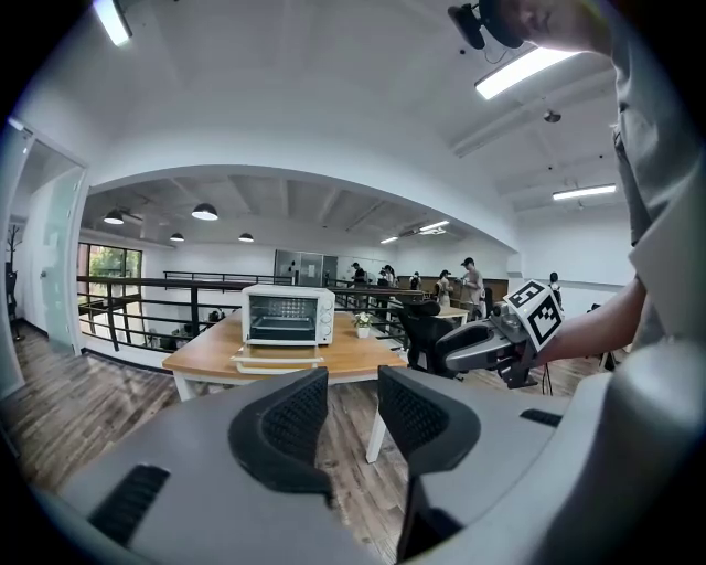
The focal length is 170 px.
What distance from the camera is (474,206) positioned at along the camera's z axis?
241.8cm

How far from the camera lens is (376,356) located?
75.1cm

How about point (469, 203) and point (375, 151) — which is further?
point (469, 203)

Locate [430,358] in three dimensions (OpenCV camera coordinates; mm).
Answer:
(638, 587, 1202)

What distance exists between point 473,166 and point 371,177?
92.44 inches

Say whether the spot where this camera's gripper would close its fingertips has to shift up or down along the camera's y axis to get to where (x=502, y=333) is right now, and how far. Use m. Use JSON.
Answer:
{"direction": "down", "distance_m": 0.026}

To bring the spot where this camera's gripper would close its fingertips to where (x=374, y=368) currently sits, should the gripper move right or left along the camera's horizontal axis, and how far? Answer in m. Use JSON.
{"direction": "right", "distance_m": 0.089}

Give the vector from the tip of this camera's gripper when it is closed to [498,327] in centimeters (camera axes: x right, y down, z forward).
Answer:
(24.4, 1.9, 11.8)

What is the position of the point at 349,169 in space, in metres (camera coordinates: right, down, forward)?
(-0.025, -1.310, 1.658)

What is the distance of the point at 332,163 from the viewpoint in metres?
1.590

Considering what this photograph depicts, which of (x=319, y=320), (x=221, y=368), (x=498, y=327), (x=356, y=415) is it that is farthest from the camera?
(x=356, y=415)

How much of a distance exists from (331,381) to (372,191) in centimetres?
199.0

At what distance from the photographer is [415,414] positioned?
64 mm

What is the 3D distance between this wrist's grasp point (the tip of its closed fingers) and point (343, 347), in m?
0.776

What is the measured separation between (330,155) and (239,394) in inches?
84.30

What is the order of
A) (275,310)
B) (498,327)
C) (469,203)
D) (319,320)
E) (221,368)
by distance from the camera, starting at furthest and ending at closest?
(469,203) > (275,310) > (319,320) > (221,368) > (498,327)

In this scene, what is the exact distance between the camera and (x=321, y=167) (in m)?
1.553

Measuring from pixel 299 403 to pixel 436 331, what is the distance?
1188 mm

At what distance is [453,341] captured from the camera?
0.272 metres

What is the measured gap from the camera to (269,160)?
137.0cm

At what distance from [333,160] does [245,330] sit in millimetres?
1862

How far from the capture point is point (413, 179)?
1954mm

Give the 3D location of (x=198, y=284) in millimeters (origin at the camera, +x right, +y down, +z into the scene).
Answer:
(-1467, -10, 1261)

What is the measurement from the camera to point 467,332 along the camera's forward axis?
26.5 cm

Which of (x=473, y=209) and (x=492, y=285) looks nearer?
(x=473, y=209)

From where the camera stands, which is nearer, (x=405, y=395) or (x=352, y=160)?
(x=405, y=395)

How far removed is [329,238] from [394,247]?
2208mm
